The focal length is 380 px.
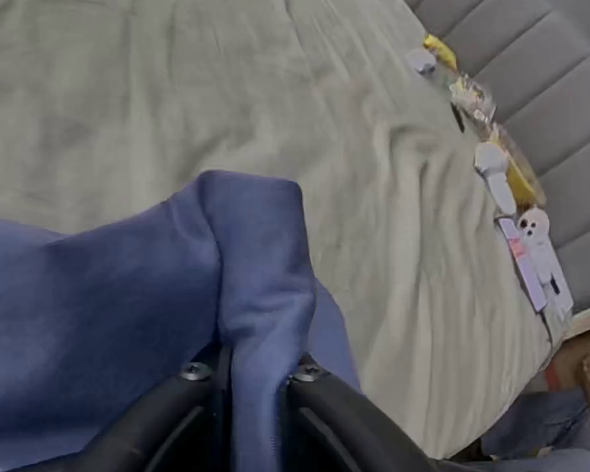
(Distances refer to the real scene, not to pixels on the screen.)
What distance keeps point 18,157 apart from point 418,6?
1184mm

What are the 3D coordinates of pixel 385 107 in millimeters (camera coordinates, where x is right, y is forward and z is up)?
(118, 452, 159)

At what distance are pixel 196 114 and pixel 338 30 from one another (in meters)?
0.364

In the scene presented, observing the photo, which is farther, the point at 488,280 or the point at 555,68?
the point at 555,68

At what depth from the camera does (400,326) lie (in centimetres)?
27.2

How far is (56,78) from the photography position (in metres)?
0.168

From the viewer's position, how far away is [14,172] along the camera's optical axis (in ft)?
0.447

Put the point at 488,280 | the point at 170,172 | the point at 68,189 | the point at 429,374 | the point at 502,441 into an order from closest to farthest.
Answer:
1. the point at 68,189
2. the point at 170,172
3. the point at 429,374
4. the point at 488,280
5. the point at 502,441

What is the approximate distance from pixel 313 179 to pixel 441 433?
0.218 meters

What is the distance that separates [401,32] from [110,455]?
897 mm

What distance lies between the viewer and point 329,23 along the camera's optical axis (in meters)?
0.483

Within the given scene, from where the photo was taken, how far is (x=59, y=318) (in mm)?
114

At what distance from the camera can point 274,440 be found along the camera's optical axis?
0.289 ft

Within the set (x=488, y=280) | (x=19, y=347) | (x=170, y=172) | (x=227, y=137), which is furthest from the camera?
(x=488, y=280)

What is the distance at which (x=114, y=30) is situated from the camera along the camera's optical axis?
212 mm

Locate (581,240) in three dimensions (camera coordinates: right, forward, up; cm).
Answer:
(62.3, 67.9, -3.3)

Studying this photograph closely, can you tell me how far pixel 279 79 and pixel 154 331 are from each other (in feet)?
0.854

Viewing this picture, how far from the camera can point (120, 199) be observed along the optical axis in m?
0.169

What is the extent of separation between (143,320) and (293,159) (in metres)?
0.179

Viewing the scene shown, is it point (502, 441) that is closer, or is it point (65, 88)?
point (65, 88)

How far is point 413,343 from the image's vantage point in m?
0.274

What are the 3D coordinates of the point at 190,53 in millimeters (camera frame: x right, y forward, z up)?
(-77, 254, 137)
